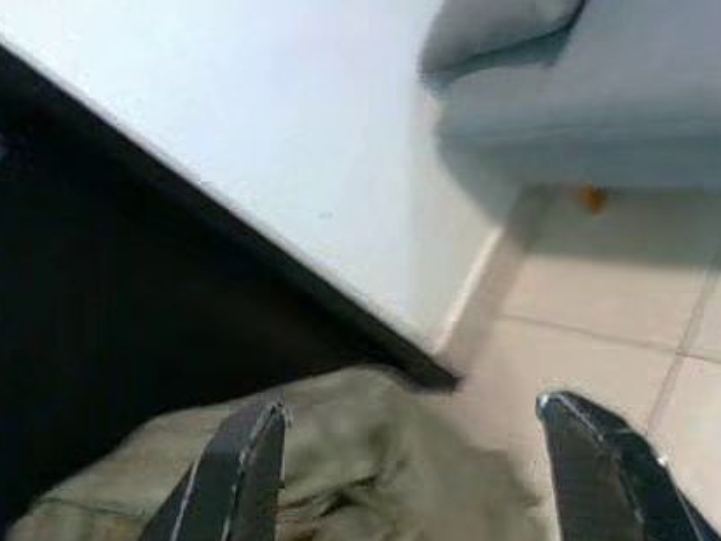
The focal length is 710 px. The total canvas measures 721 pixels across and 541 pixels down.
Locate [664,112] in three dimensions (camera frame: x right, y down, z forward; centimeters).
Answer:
(36.1, -18.7, 84.8)

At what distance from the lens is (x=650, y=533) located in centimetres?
7.5

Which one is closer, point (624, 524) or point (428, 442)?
point (624, 524)

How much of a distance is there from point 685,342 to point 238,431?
3.458 feet

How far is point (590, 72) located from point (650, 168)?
16.2 cm

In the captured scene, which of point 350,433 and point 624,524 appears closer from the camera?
point 624,524

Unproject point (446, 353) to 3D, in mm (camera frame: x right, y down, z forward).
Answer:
(144, 142, 1206)

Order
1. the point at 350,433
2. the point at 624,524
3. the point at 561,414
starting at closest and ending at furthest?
the point at 624,524 → the point at 561,414 → the point at 350,433

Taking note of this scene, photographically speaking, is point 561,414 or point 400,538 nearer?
point 561,414

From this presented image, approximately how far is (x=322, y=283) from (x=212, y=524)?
94.5cm

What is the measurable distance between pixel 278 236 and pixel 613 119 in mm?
458

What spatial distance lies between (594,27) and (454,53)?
7.78 inches

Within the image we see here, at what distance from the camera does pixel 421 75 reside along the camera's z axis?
3.592ft

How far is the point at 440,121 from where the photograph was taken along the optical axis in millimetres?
1121

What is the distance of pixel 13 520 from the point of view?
2.863ft

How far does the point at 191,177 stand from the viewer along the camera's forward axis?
89.8cm

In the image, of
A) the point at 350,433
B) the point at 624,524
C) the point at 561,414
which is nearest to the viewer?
the point at 624,524

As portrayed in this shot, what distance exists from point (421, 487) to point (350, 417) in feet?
0.403

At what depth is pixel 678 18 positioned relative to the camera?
2.834ft

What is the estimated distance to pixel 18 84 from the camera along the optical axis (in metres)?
0.765

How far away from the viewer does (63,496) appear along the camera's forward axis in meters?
0.873

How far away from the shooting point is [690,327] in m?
1.029

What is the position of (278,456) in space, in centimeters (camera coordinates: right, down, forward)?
(-1.3, 2.8, 10.7)
